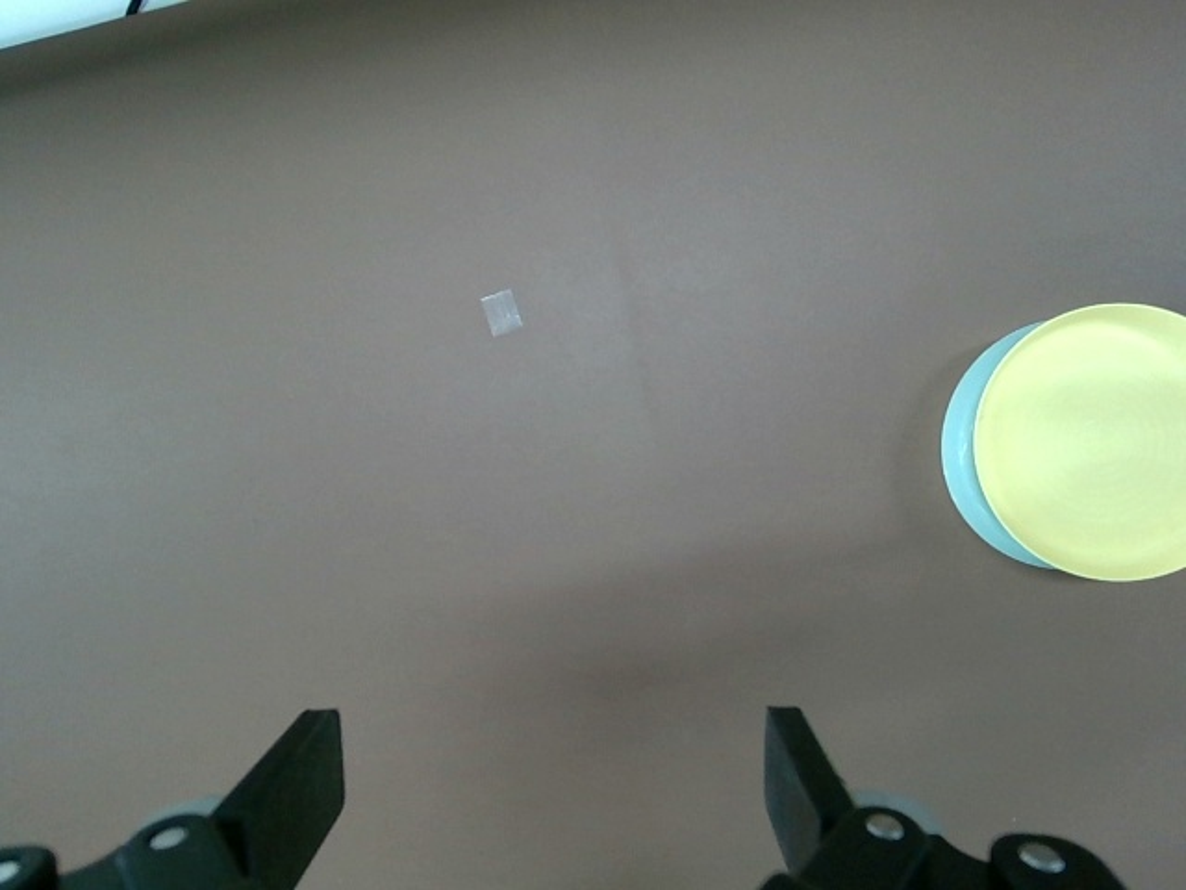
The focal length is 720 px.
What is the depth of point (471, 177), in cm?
52.6
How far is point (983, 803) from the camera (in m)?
0.53
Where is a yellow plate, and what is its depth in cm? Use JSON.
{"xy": [1081, 418], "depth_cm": 49.8}
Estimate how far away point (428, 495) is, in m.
0.54
